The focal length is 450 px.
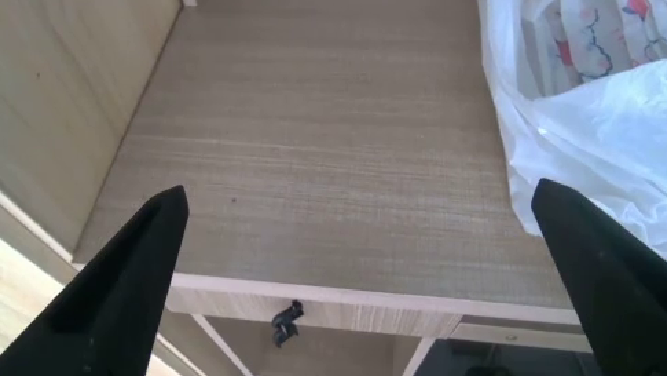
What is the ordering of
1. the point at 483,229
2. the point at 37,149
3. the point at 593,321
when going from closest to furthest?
1. the point at 593,321
2. the point at 37,149
3. the point at 483,229

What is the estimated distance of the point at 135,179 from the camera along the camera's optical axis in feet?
1.209

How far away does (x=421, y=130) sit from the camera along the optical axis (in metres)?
0.400

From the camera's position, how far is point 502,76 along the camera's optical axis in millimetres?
350

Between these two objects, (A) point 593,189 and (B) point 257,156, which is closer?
(A) point 593,189

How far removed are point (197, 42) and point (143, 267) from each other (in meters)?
0.423

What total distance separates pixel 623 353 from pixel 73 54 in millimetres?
364

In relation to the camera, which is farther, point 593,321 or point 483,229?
point 483,229

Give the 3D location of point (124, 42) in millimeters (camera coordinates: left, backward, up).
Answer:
(182, -388, 126)

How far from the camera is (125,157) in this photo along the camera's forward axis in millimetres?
381

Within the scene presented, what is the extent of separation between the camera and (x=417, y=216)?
349mm

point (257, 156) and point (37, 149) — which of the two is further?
point (257, 156)

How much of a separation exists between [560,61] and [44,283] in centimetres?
49.0

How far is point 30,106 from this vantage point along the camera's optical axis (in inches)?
11.10

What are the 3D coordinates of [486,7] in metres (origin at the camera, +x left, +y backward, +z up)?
(-0.123, -0.378, 0.146)

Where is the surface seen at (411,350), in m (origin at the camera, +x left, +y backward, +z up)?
(-0.103, -0.583, -0.215)

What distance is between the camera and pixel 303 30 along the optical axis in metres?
0.481

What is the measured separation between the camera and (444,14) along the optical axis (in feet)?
1.624

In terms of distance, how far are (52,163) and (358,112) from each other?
0.249 metres

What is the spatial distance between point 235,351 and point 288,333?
0.339 meters

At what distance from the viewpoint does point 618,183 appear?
0.944ft

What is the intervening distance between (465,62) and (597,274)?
1.268ft

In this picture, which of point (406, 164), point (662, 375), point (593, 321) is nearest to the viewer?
point (662, 375)
